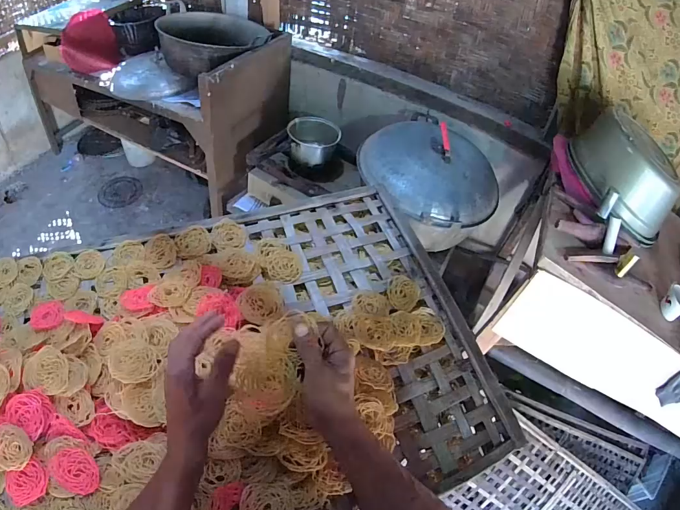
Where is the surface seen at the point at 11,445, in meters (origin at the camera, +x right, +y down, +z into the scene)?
(-0.414, 0.285, 0.355)

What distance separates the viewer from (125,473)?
1.336ft

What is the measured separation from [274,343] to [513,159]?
1262 mm

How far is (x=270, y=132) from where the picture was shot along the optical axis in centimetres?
153.9

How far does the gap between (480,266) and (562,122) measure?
2.365ft

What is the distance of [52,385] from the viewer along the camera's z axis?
1.387 ft

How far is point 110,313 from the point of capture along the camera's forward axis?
554 millimetres

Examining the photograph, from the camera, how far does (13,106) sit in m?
1.456

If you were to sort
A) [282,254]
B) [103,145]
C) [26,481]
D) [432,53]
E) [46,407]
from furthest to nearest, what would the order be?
1. [103,145]
2. [432,53]
3. [282,254]
4. [46,407]
5. [26,481]

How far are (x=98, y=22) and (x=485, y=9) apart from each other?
154.7 cm

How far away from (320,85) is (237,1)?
529 millimetres

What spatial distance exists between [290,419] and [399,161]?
79.5 cm

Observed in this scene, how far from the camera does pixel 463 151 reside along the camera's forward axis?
1.150m

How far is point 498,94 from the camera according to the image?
4.297ft

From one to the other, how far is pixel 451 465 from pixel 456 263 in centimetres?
139.6

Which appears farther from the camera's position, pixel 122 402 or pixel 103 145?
pixel 103 145

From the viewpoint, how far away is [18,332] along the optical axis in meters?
0.478

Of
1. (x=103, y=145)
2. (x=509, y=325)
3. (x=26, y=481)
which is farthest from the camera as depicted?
(x=103, y=145)

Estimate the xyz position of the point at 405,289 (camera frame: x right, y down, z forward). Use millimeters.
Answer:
(114, 60, 683)

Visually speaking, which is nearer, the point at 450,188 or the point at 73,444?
the point at 73,444

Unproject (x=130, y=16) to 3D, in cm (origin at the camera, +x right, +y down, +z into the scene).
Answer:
(-89.7, -106.5, 135.6)

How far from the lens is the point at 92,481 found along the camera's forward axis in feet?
1.256

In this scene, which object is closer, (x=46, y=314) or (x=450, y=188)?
(x=46, y=314)
